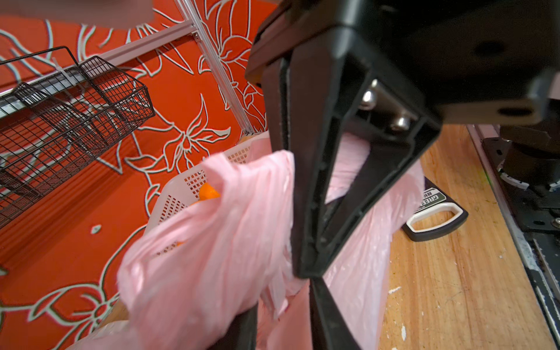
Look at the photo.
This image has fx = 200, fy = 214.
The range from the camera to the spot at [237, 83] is 30.9 inches.
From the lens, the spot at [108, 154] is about 18.5 inches away.
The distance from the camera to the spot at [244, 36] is 25.7 inches.
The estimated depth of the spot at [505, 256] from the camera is 10.5 inches.
